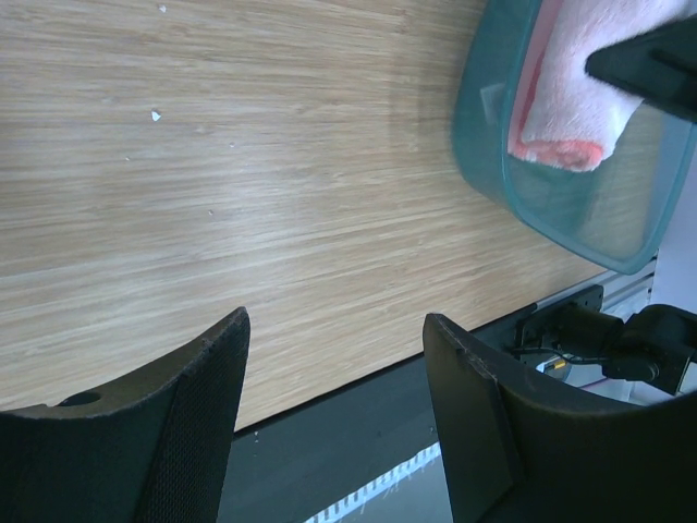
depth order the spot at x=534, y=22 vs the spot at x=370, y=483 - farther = spot at x=370, y=483
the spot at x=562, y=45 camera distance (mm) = 273
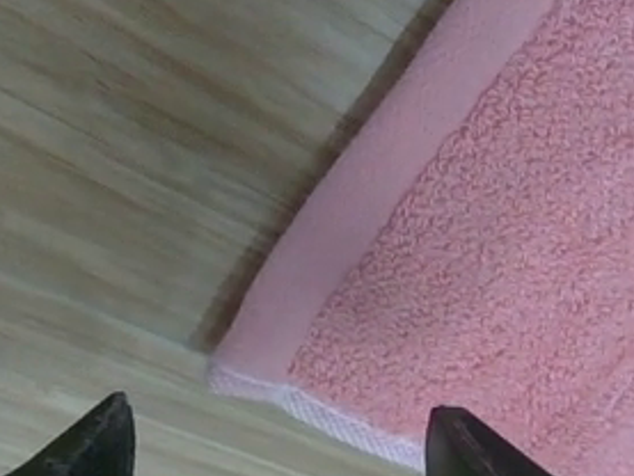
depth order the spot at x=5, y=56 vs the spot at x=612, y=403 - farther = spot at x=612, y=403
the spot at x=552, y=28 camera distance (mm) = 145
